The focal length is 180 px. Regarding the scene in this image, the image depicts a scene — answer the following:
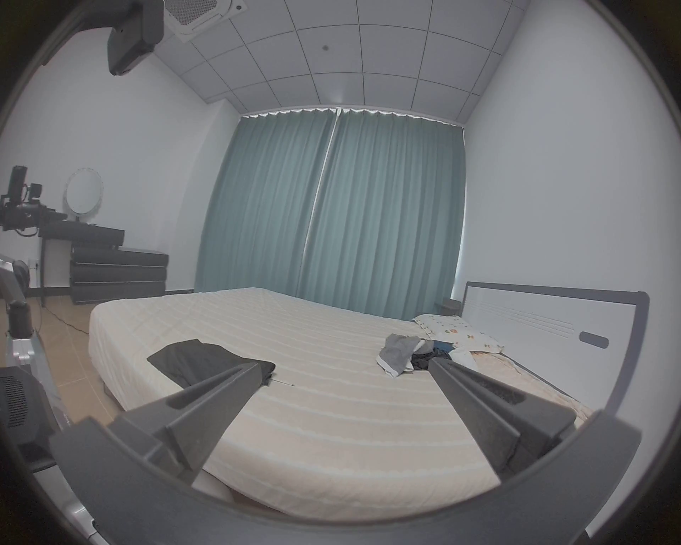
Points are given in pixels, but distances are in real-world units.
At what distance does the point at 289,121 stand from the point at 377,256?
2240 millimetres

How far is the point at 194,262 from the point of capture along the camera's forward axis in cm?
219.9

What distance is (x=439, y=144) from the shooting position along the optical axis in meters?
1.80

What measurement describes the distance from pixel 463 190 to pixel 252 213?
8.382ft

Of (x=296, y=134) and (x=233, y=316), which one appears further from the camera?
(x=296, y=134)

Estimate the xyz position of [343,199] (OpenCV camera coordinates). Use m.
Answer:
(0.038, -0.825, 1.981)

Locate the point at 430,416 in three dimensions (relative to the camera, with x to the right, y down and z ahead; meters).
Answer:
(0.247, 0.390, 0.395)

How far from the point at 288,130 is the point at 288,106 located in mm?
425

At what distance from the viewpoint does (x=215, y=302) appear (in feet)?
3.27

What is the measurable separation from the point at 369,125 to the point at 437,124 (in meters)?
0.90

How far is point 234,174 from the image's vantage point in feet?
7.19

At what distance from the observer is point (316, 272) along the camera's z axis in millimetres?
2027

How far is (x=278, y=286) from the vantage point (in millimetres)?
2088

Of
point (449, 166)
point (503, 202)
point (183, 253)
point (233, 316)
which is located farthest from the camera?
point (183, 253)

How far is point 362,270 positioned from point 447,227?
1.05m

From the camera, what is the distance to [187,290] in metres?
2.13

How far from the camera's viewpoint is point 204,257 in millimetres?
2243

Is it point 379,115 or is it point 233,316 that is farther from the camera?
point 379,115

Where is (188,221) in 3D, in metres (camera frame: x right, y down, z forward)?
(-2.009, -0.685, 1.960)

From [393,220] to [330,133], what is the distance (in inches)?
55.04

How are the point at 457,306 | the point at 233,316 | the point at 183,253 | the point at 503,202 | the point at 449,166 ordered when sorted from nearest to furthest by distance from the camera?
1. the point at 233,316
2. the point at 503,202
3. the point at 457,306
4. the point at 449,166
5. the point at 183,253

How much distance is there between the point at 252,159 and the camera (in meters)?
2.15
